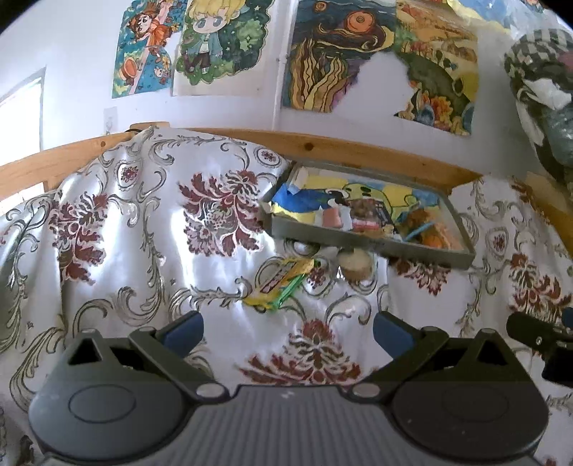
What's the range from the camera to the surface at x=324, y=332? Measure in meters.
Roughly 0.31 m from the viewpoint.
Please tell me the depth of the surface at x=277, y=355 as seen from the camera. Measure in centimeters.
28 cm.
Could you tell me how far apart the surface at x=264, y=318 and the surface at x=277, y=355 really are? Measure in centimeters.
~6 cm
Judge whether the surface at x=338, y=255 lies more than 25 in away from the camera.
no
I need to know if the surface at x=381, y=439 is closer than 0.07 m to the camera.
yes
